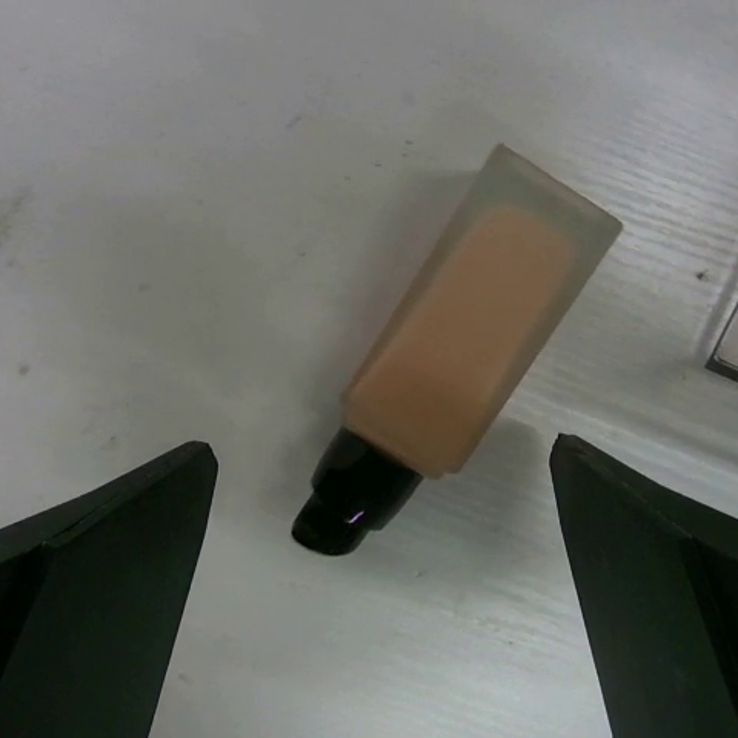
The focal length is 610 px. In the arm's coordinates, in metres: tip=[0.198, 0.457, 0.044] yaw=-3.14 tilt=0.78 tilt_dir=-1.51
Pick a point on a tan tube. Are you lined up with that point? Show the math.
Tan tube: pixel (469, 331)
Spot straight below the gripper: (381, 451)
Error right in the image ≈ 0.020 m
Error up in the image ≈ 0.030 m
Image right, in the arm's axes = (cos(yaw), sin(yaw)) = (cos(-3.14), sin(-3.14)) = (-1.000, -0.002)
Image up, in the arm's axes = (-sin(yaw), cos(yaw)) = (0.002, -1.000)
Move = error right × image right + error up × image up = 0.020 × (-1.000, -0.002) + 0.030 × (0.002, -1.000) = (-0.020, -0.030) m
New position = tip + move = (0.198, 0.457) + (-0.020, -0.030) = (0.178, 0.427) m
Length of the move = √((-0.020)² + (-0.030)²) = 0.036 m
Lined up (within 0.02 m)? 0.036 ≥ 0.02, so no
